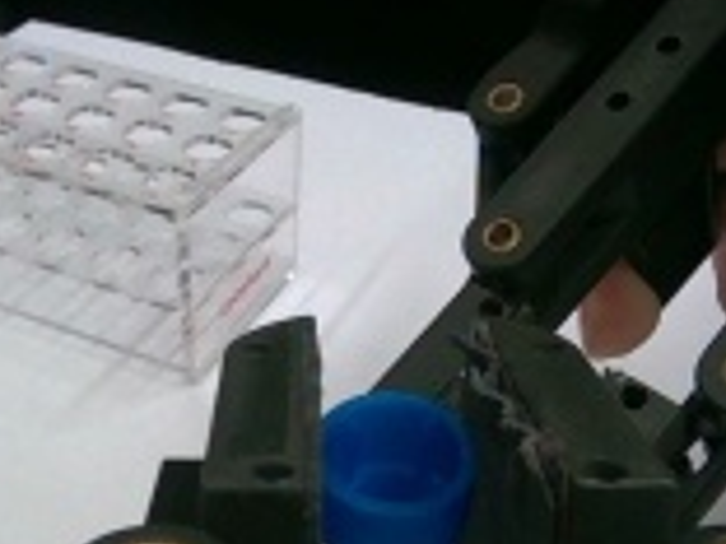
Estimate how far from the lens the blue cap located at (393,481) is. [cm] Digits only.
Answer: 9.5
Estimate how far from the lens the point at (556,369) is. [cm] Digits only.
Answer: 8.9
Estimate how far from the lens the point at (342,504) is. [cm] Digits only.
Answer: 8.9
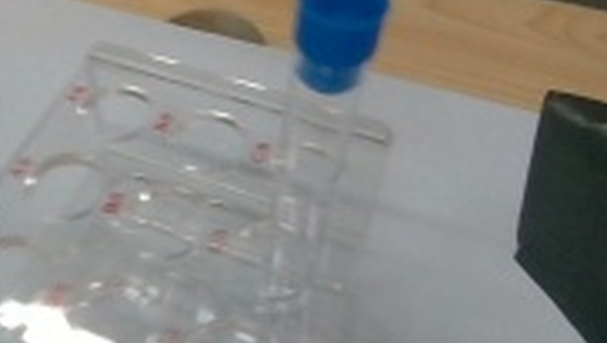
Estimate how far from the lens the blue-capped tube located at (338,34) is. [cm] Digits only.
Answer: 12.7
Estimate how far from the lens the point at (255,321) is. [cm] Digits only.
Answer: 14.1
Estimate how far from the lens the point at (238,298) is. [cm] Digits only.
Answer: 14.1
